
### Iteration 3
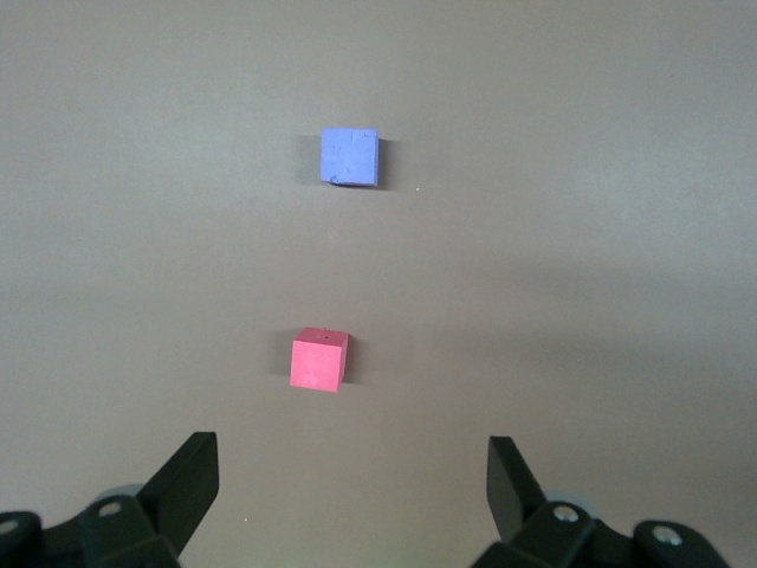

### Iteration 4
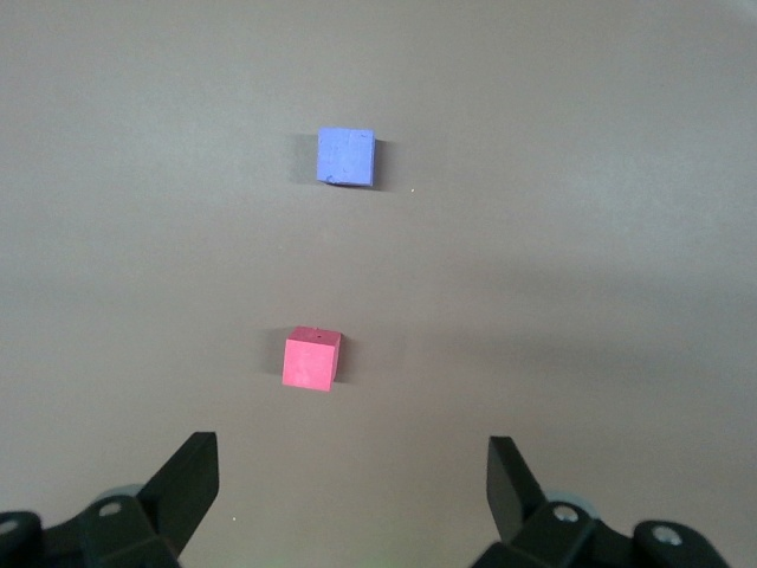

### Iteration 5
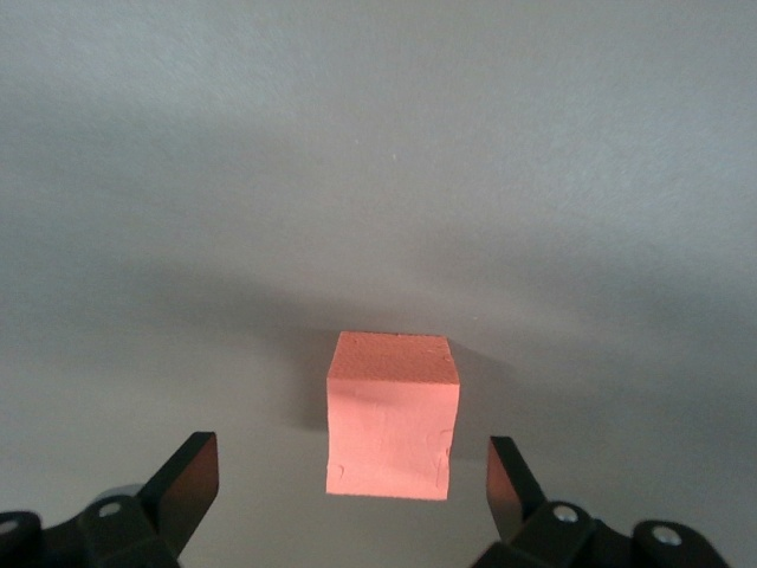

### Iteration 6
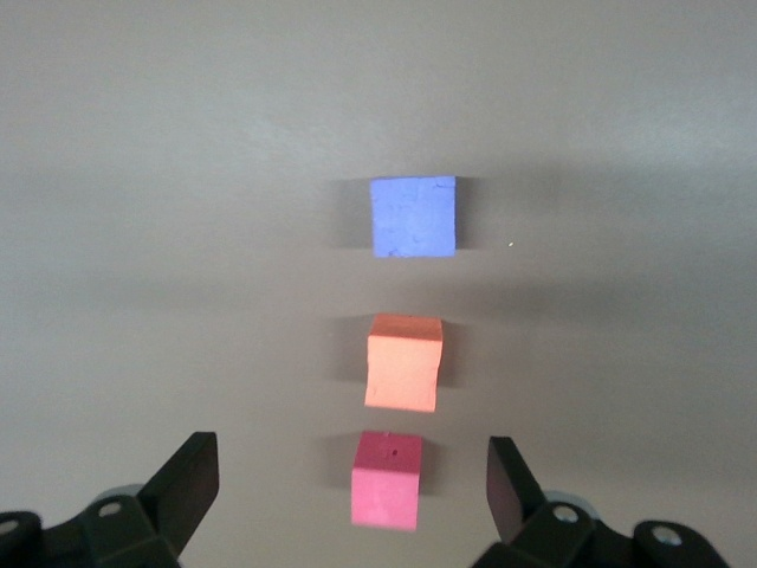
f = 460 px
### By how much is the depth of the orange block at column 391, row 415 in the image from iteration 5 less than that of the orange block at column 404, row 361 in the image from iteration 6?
16 centimeters

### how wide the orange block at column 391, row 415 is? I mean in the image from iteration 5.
6 centimeters

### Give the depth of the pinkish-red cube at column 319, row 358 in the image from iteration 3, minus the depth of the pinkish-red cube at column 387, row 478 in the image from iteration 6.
15 centimeters

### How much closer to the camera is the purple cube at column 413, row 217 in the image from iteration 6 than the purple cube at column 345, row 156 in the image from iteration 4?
17 centimeters

